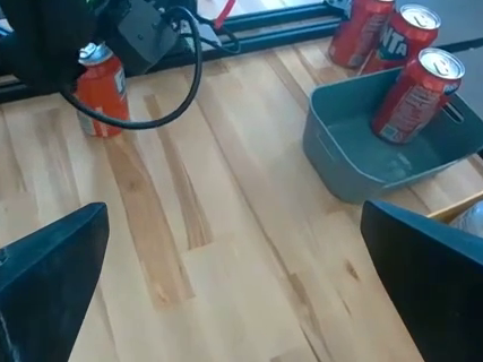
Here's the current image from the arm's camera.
### Report the longest visible dimension of the red soda can near 423,88.
~12.9 centimeters

### Before I pick it up, is the red soda can near 423,88 wider than 9 centimeters?
No

